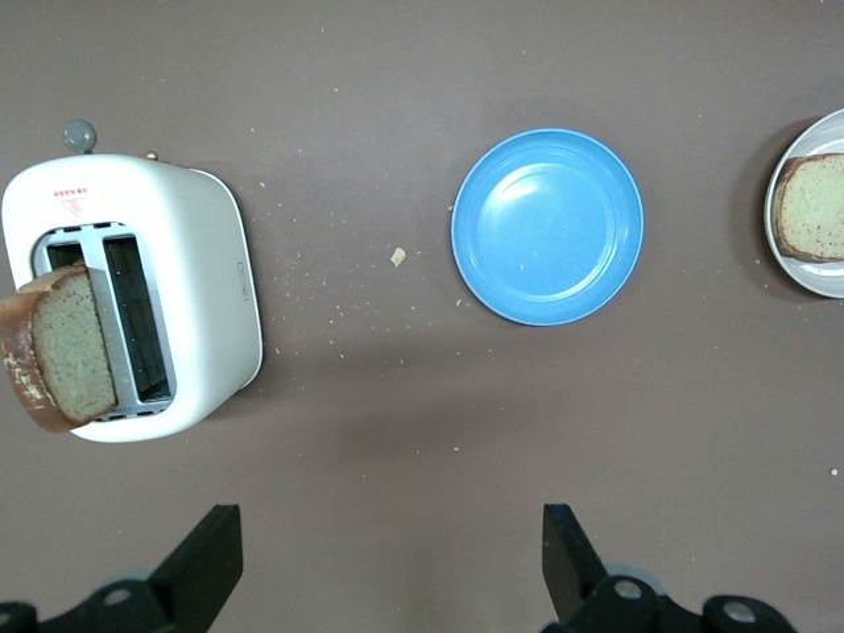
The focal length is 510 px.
Q: How much lateral travel brings the tool tip in line with the toaster at x=198, y=290?
A) right by 170 mm
B) left by 170 mm
A: B
Q: Give the along-axis distance from the fingertip plane to the toaster at x=198, y=290.
A) 128 mm
B) 871 mm
C) 460 mm
D) 243 mm
A: D
Q: Would the jaws have to travel up or down in the wrist-cam image to be aimed directly at the toaster at x=198, y=290?
A) down
B) up
A: B
